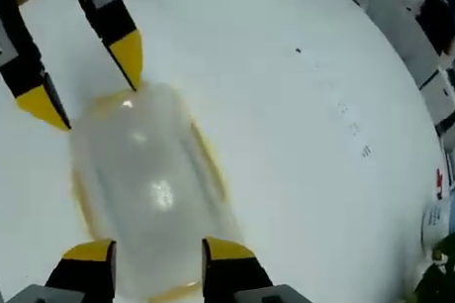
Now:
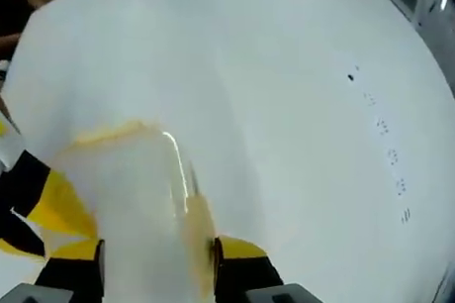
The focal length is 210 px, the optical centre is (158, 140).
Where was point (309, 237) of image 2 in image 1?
[286, 169]
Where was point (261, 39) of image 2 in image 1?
[221, 26]
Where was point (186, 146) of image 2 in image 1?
[173, 110]
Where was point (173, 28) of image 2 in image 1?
[146, 21]
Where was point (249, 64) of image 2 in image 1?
[214, 46]
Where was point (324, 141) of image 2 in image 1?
[282, 97]
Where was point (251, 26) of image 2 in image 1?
[212, 16]
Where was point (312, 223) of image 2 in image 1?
[286, 158]
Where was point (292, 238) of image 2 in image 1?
[273, 171]
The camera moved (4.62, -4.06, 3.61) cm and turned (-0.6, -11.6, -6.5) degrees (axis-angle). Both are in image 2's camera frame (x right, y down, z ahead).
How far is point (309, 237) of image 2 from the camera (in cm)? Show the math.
Match in image 1: (286, 169)
Lens distortion: too large to triangulate
Depth by eye ≈ 14.9 cm
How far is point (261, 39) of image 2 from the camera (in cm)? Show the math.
Match in image 1: (221, 26)
Lens distortion: too large to triangulate
Depth by eye ≈ 24.3 cm
